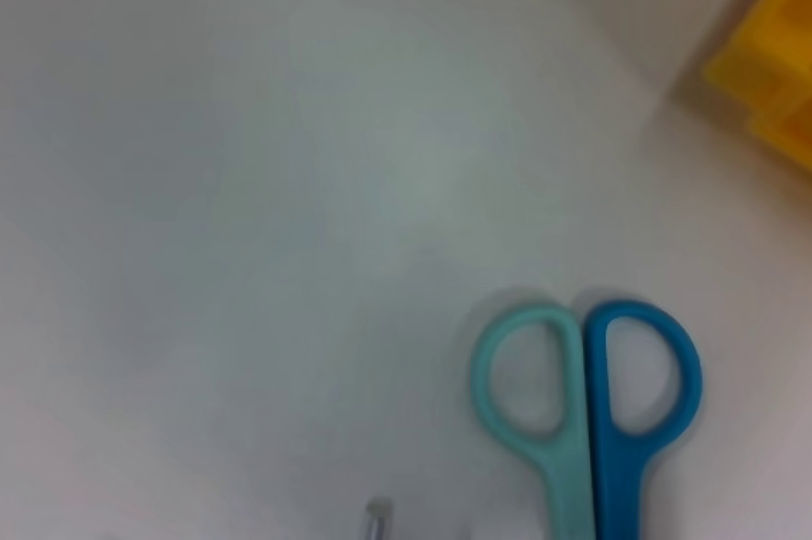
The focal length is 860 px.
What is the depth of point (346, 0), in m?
0.214
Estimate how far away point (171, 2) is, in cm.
21.4
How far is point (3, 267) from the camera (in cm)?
20.4
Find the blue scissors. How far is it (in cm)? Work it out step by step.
Pixel: (589, 448)
Edge pixels: (481, 419), (691, 419)
Apparent size = 691 - 481 = 210 px
Actual size: about 4.7 cm
Depth = focal length * actual size / apparent size = 860 * 4.7 / 210 = 19.2 cm
